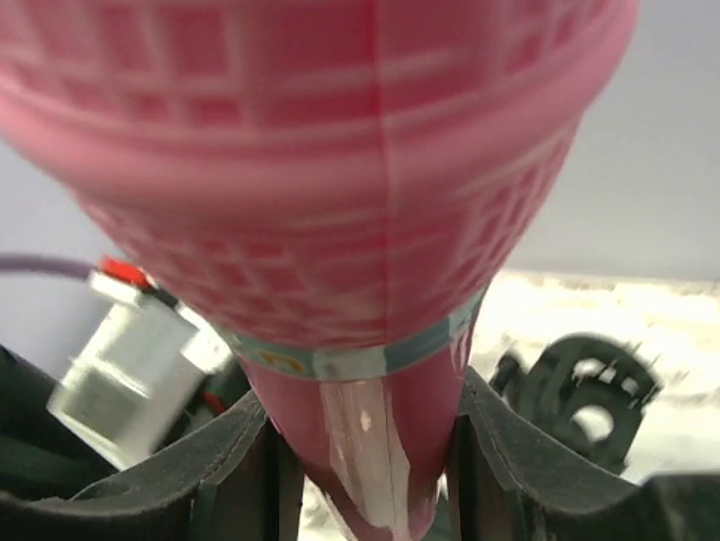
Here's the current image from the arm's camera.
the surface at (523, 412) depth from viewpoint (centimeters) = 40.3
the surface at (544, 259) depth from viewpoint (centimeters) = 68.9
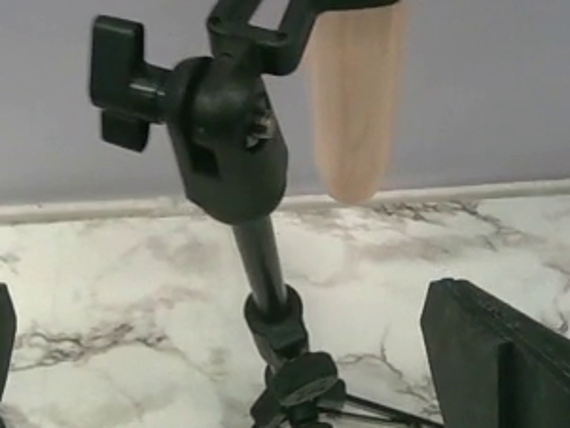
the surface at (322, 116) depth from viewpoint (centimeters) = 26.4
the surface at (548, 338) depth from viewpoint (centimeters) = 10.8
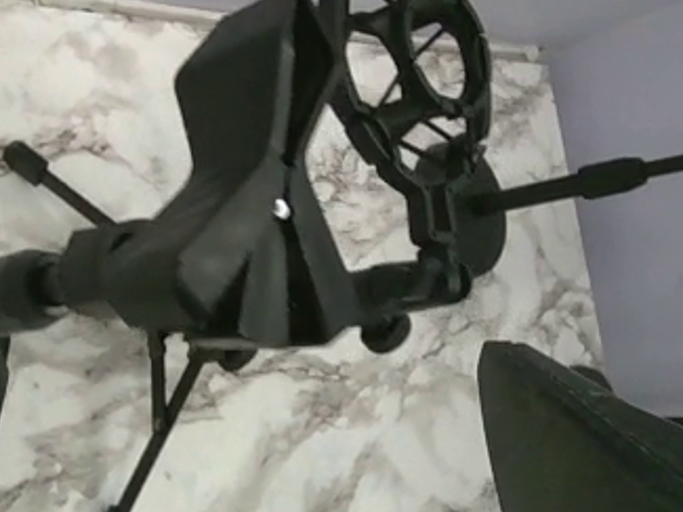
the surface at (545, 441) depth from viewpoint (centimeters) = 11.7
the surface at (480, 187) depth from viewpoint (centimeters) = 65.5
